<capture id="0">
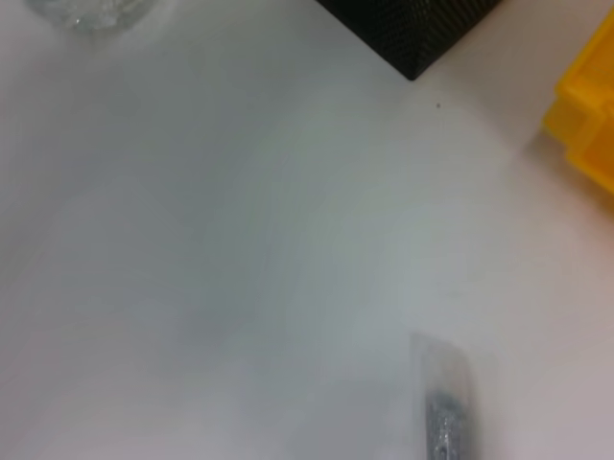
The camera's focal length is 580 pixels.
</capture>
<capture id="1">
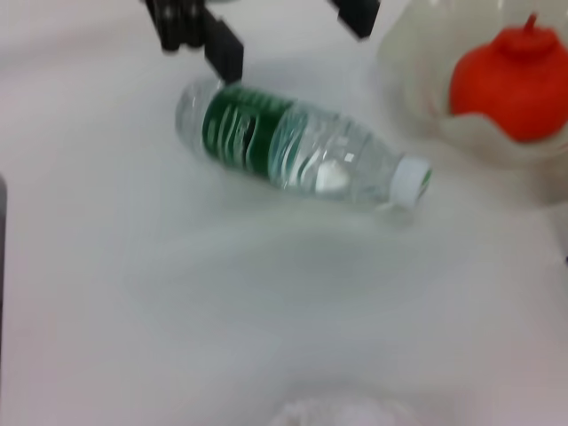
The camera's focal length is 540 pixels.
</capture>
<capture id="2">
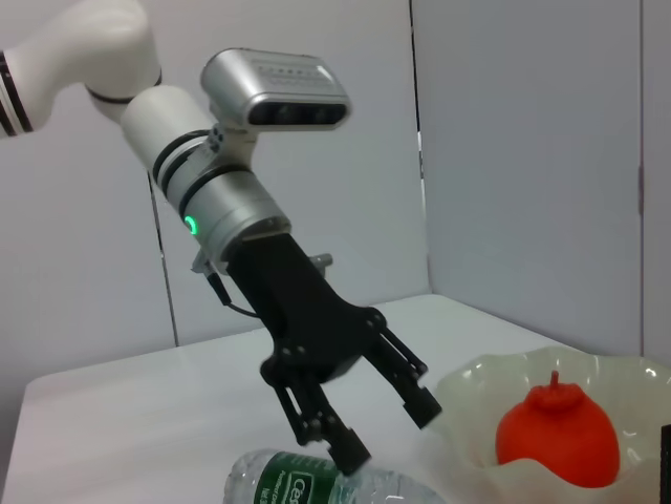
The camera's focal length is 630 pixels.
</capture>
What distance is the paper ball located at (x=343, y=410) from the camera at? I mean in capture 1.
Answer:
27.5 centimeters.
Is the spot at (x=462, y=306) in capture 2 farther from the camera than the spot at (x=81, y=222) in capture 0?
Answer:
Yes.
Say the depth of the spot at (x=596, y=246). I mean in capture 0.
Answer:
21.8 centimeters.
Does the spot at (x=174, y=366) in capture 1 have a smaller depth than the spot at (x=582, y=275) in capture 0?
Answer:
No.
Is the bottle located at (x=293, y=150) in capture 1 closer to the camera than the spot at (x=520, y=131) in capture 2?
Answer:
Yes.
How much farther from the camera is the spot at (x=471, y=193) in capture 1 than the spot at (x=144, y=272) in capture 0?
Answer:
14.2 centimeters.
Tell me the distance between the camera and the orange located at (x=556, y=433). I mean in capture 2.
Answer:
45.9 centimeters.
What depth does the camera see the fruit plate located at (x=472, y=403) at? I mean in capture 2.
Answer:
54.8 centimeters.
